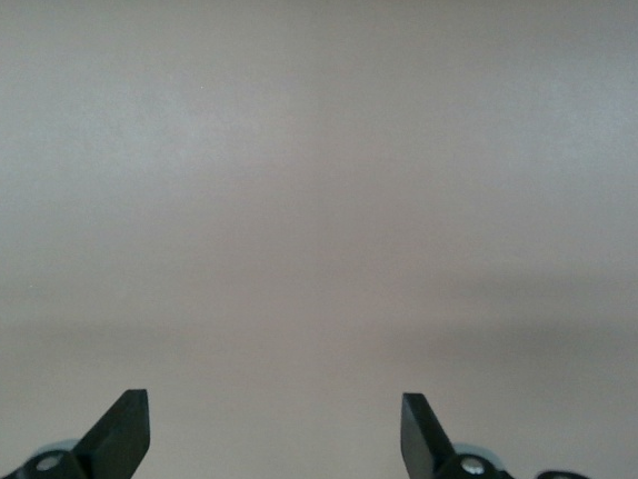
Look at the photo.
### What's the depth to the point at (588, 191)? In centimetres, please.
54.8 centimetres

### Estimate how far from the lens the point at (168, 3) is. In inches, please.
21.3 inches

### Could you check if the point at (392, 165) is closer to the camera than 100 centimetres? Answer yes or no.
yes

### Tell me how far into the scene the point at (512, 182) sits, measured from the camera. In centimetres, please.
55.2 centimetres

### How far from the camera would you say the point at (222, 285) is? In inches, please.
23.3 inches

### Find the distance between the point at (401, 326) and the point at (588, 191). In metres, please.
0.292 metres

